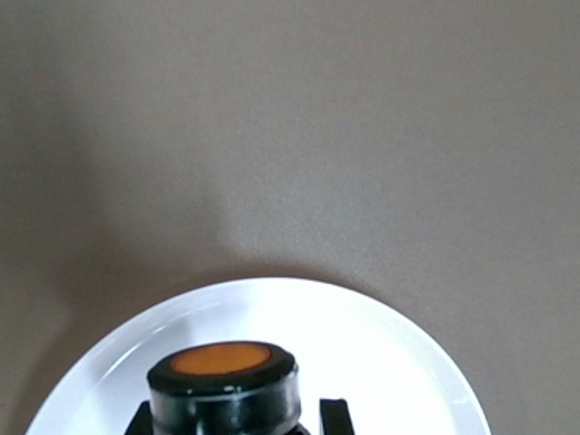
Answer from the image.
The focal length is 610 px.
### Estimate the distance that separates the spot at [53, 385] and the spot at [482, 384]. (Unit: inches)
6.7 in.

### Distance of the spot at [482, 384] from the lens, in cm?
25.4 cm.

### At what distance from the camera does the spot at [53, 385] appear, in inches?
8.6 in.

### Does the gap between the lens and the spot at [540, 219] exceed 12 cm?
Yep.

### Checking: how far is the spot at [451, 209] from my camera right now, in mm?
247 mm.

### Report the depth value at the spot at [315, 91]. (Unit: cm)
23.3 cm.

